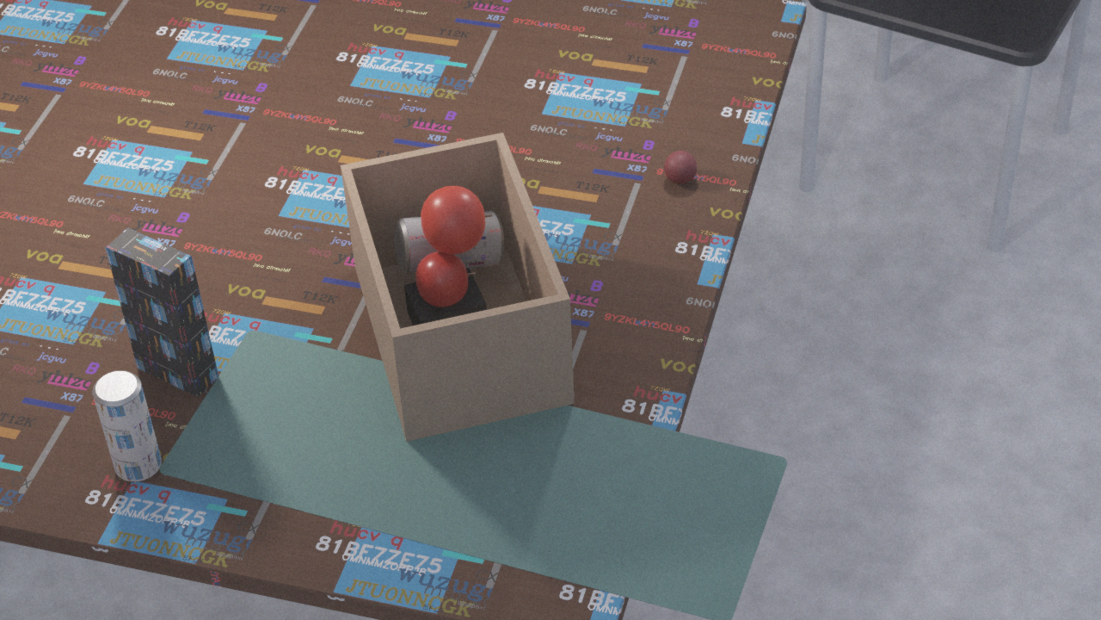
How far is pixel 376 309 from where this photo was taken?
2.264 m

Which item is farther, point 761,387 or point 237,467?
point 761,387

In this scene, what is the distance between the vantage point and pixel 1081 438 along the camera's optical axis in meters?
3.322

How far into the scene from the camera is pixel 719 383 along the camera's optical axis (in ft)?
11.296

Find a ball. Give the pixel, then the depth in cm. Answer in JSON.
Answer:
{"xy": [680, 167], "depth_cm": 251.6}

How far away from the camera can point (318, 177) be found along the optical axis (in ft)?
8.470

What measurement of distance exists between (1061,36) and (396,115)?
1.954 m

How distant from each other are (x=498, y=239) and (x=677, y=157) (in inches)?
11.91

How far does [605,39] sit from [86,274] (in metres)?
0.802

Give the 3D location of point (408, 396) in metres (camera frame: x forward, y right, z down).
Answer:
(2.196, -0.159, 0.097)

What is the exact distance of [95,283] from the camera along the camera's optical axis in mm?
2453

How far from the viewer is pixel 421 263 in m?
2.301

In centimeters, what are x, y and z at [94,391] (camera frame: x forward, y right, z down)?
(213.8, -49.7, 8.9)

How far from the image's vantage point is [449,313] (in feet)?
7.615

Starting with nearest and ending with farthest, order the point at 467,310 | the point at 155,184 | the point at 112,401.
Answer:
the point at 112,401 → the point at 467,310 → the point at 155,184

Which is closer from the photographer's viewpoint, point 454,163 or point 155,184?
point 454,163

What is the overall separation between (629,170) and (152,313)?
0.674m

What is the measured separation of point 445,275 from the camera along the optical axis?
2283 mm

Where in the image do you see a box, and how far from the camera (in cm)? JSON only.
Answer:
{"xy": [162, 311], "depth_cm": 222.4}
